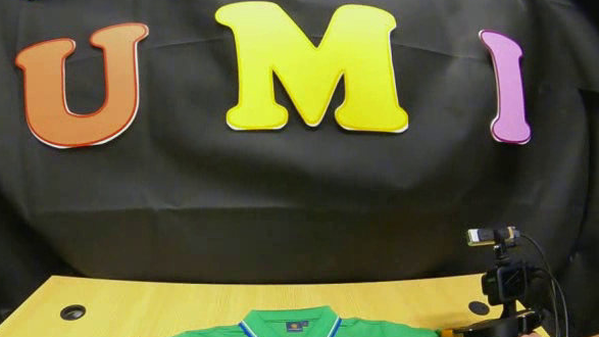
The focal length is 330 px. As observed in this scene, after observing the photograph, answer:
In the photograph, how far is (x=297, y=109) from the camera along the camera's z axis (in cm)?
60.8

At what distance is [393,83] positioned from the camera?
0.62m

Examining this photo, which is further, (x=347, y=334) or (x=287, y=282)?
(x=287, y=282)

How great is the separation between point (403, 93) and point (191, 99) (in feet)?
1.36

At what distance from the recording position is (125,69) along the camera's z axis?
0.56 meters

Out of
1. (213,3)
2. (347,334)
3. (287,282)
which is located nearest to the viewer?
(347,334)

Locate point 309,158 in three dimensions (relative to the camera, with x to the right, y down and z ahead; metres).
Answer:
(0.020, -0.021, 0.614)

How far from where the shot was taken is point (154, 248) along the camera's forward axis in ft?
1.95

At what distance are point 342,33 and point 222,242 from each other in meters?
0.53

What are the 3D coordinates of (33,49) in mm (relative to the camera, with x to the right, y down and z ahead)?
(-541, -354, 512)

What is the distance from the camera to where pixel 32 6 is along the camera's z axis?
1.629ft

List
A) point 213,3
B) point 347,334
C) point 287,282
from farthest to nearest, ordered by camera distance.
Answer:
point 287,282
point 213,3
point 347,334

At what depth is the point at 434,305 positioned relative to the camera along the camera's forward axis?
555 mm

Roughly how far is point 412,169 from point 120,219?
608mm

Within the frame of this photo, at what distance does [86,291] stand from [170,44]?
0.61 metres

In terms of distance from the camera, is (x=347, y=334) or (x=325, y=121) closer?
(x=347, y=334)

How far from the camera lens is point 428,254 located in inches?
26.71

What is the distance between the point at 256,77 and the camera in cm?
59.0

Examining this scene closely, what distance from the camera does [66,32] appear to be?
1.724 feet

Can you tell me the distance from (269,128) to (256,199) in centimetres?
15.4

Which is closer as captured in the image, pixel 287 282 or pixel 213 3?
pixel 213 3

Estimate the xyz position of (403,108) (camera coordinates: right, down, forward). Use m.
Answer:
(0.216, -0.141, 0.630)

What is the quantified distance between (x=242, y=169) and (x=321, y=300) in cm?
32.0
